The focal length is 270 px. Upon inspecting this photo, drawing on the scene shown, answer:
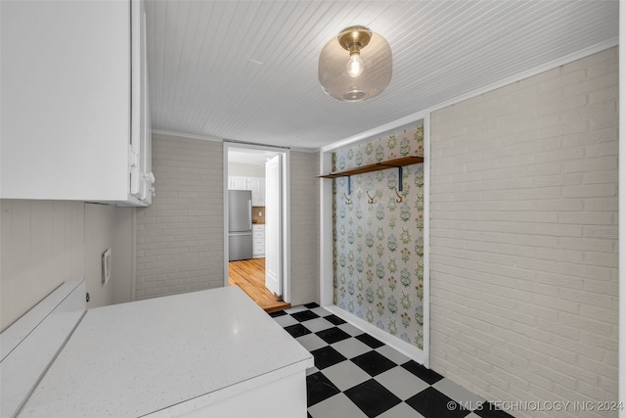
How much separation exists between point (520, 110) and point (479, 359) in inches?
67.3

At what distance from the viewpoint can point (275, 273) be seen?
3.98 m

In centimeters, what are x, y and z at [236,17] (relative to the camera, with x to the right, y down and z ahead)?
(-34, -84, 117)

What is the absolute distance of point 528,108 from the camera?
164 centimetres

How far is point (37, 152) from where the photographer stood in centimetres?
54

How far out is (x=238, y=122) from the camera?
2.61m

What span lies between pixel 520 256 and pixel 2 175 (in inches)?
88.7

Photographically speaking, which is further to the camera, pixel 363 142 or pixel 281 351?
pixel 363 142

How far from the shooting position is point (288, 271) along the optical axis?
364 centimetres

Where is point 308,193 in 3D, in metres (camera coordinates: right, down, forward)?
(-0.06, -0.22, 3.77)

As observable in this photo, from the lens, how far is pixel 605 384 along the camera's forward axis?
54.1 inches

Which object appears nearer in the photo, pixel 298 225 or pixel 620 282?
pixel 620 282

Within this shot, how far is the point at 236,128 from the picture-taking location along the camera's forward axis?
110 inches

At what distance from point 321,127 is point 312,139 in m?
0.49

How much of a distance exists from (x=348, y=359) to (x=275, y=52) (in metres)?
2.47

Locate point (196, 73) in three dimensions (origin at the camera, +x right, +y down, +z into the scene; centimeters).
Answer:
(-73, -84, 166)

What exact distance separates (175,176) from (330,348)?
2442mm

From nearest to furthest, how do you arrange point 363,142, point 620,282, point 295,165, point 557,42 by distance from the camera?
point 620,282 < point 557,42 < point 363,142 < point 295,165

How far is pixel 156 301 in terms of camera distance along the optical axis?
144 centimetres

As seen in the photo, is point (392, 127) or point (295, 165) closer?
point (392, 127)

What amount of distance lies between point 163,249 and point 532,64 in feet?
11.3

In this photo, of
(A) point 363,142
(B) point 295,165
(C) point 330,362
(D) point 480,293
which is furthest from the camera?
(B) point 295,165

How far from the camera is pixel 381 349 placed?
2.58 m
